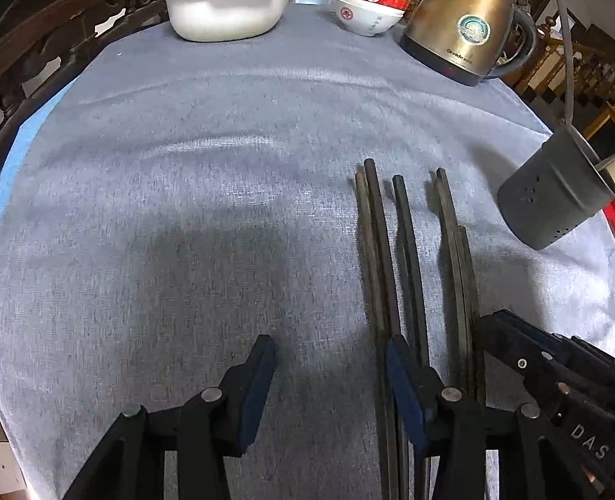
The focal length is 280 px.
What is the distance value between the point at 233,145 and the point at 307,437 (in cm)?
18.3

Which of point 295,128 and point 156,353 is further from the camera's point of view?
point 295,128

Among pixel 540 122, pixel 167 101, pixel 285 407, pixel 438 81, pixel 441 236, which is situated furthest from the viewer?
pixel 540 122

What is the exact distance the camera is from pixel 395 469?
0.104 metres

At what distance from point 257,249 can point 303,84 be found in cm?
18.0

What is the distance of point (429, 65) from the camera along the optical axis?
336 mm

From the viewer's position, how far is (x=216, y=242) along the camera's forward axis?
0.147 meters

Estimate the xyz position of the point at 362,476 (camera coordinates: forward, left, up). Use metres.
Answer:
(0.102, -0.025, -0.112)

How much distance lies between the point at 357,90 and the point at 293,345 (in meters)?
0.245

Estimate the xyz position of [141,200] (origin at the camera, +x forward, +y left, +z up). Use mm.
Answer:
(150, 104, 33)

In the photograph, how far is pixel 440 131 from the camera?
0.241m

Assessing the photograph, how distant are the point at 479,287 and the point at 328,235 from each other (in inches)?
4.35

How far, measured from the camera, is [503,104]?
0.360 meters

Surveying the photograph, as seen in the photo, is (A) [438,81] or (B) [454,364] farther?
(A) [438,81]

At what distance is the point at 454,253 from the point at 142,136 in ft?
0.794

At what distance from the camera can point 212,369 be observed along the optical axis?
117 millimetres

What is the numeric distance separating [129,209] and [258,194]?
8.3 cm

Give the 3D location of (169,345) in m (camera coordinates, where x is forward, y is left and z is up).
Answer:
(0.119, 0.068, -0.045)

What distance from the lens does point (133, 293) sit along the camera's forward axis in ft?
0.413

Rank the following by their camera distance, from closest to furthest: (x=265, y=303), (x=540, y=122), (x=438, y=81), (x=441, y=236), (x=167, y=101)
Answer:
(x=265, y=303) → (x=441, y=236) → (x=167, y=101) → (x=438, y=81) → (x=540, y=122)

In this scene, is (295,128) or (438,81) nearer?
(295,128)

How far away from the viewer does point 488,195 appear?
212 mm

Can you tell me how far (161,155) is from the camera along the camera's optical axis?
0.166 m
